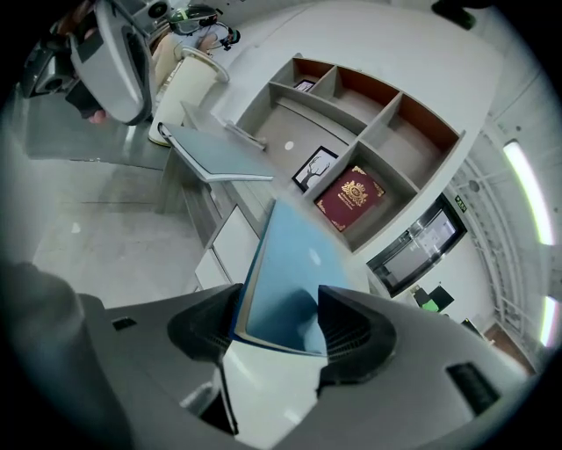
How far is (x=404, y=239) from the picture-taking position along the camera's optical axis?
2223 millimetres

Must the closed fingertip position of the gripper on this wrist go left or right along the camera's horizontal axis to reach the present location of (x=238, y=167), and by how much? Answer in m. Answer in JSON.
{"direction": "left", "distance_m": 0.064}

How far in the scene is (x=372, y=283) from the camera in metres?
2.481

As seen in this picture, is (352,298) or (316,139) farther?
(316,139)

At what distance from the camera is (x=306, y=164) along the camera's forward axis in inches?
22.25

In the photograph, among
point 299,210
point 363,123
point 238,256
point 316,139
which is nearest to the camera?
point 238,256

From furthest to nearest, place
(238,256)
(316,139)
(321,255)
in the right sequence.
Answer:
1. (316,139)
2. (238,256)
3. (321,255)

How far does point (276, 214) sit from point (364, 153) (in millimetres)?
436

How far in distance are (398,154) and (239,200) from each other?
1.955ft

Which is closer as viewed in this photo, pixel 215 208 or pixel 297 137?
pixel 297 137

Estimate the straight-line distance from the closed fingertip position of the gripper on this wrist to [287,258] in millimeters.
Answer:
26

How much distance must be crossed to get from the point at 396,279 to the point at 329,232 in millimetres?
3336

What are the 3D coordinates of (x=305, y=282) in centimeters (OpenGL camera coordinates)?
(2.0, -5.2, -10.8)

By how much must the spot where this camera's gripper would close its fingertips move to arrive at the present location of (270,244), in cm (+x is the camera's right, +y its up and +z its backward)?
(-0.4, 3.4, -0.9)

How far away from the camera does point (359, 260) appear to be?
39.2 cm

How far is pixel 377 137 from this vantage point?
404 millimetres

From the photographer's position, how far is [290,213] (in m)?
0.215

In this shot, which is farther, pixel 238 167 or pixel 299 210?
pixel 299 210

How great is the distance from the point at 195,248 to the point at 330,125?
1.032 m

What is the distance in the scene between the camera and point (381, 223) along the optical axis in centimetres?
38.4

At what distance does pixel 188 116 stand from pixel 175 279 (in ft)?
2.440

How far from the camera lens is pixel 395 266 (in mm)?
2306

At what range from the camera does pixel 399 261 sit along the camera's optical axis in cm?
227.2

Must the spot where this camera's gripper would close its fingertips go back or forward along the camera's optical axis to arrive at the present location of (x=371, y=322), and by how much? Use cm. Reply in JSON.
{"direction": "back", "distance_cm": 6.4}

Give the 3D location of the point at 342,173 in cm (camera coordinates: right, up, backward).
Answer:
(23.4, 19.3, -47.2)

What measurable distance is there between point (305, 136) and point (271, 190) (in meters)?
0.487

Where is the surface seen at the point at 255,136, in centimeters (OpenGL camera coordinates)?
(-16.2, 53.9, -73.2)
